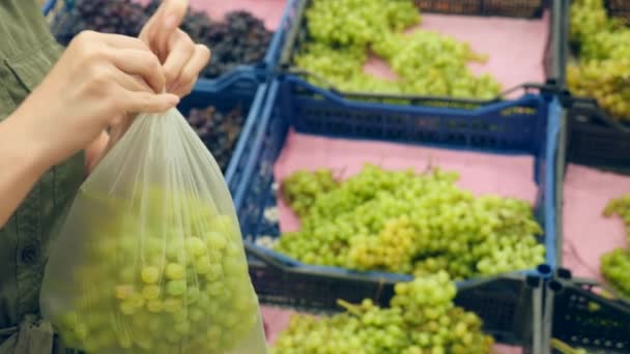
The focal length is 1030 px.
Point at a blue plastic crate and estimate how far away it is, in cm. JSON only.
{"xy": [396, 126], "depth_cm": 182.3}
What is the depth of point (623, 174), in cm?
175.7
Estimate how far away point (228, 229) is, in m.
1.163
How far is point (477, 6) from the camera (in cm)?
205.4
